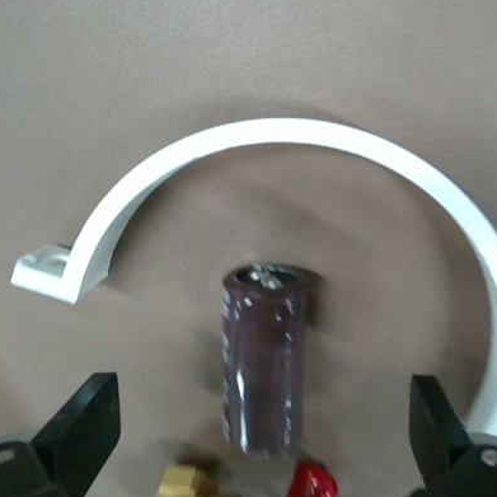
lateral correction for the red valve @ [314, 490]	Right.
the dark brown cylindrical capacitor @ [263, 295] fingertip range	4 cm.
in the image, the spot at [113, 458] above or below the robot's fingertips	Below.
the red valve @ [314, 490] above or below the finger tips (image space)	Below.
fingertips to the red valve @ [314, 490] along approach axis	1 cm.
